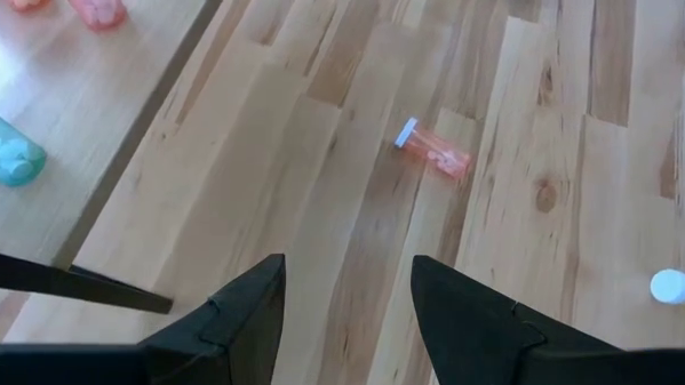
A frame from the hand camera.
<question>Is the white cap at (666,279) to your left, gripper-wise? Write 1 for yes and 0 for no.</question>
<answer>0</answer>
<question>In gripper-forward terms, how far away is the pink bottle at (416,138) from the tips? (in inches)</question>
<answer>9.1 in</answer>
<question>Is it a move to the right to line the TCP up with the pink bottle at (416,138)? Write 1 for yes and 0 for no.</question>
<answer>1</answer>
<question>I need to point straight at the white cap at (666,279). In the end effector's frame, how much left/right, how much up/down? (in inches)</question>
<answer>right: 10.2 in, down: 3.7 in</answer>
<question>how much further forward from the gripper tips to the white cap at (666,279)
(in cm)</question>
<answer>15.5 cm</answer>
